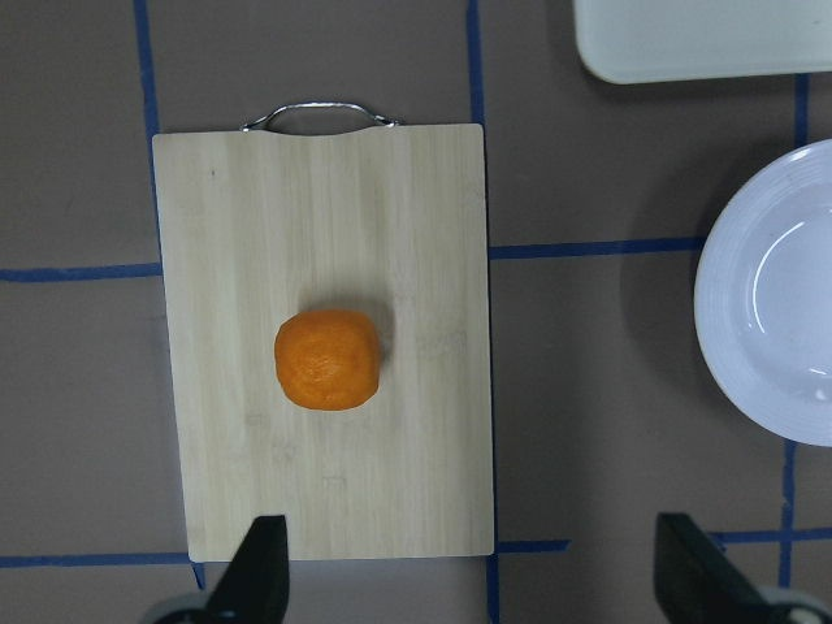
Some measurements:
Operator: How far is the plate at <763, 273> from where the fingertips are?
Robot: 38.9 cm.
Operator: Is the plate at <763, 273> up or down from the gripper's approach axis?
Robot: Up.
